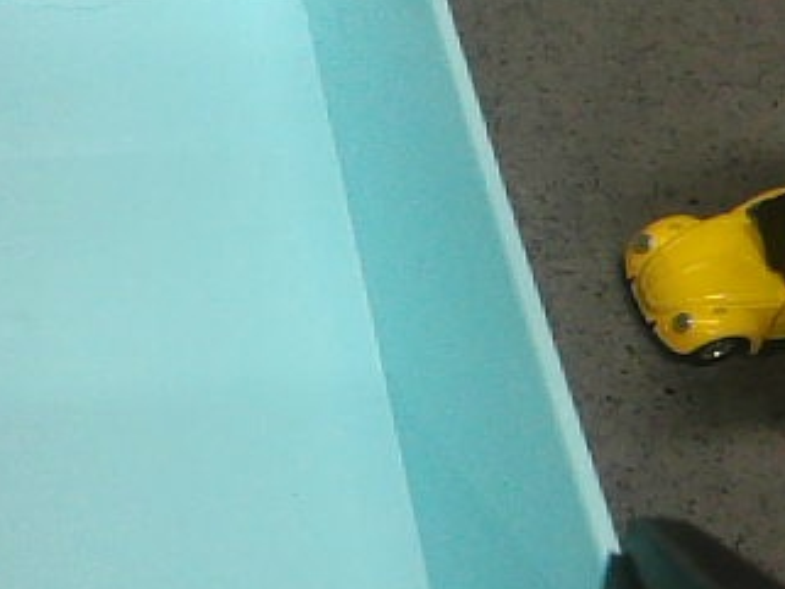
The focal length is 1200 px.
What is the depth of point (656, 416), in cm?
36.2
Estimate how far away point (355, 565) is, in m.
0.323
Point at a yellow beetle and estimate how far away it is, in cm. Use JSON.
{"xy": [710, 292], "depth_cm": 35.2}
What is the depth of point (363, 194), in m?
0.373
